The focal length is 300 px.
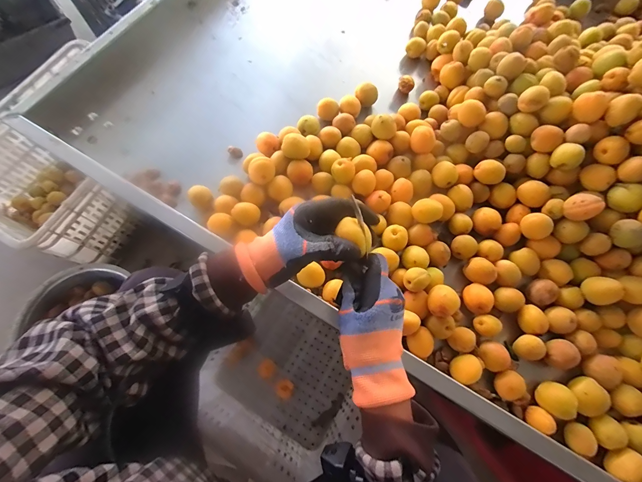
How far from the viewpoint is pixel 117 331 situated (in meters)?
0.300

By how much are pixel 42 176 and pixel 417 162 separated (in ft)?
3.557

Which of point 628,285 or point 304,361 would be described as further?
point 304,361

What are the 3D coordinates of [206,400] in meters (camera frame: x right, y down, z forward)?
(-0.247, 0.345, 0.646)

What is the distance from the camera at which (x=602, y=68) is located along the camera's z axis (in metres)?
0.500

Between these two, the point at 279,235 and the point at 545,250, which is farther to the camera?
the point at 545,250

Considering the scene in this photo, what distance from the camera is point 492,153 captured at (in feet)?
1.725

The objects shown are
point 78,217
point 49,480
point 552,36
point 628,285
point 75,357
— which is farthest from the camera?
point 78,217

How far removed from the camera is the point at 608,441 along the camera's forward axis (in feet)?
1.322

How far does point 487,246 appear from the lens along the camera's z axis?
0.487 m

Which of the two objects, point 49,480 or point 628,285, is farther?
point 628,285

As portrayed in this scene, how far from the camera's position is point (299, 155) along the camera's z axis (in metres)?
0.506

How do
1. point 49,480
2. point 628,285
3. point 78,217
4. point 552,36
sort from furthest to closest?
1. point 78,217
2. point 552,36
3. point 628,285
4. point 49,480

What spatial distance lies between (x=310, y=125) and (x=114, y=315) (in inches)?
16.77

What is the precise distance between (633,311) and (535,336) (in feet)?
0.497

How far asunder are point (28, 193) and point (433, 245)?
1.139m

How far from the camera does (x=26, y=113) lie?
1.730ft

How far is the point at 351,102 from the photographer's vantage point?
0.566m

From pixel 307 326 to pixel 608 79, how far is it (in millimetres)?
794

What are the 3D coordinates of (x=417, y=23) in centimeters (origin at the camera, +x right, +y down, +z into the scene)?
(21.9, -49.6, 67.1)

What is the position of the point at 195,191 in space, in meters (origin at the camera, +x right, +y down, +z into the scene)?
(-0.209, -0.083, 0.492)

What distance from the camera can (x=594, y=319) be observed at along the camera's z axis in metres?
0.458

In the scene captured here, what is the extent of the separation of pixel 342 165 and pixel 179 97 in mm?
387
